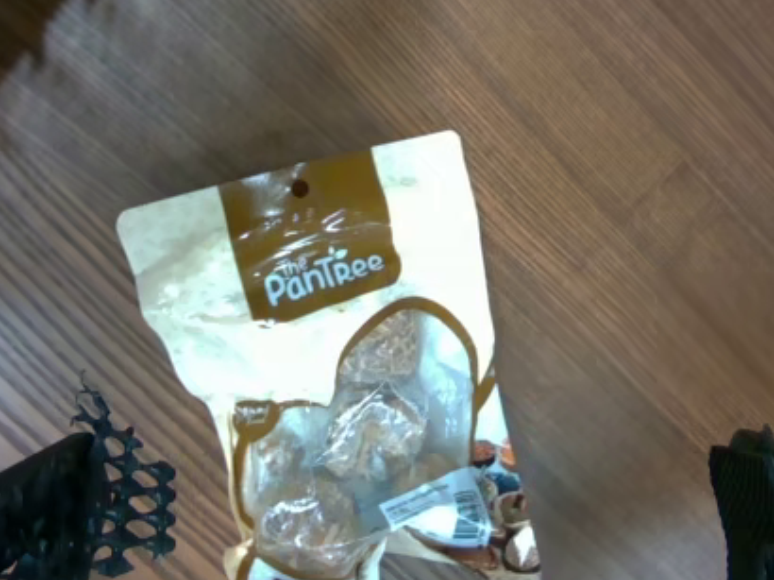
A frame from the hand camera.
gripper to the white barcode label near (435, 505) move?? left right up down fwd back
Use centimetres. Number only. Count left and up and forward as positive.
(-0.9, -14.9, +12.4)
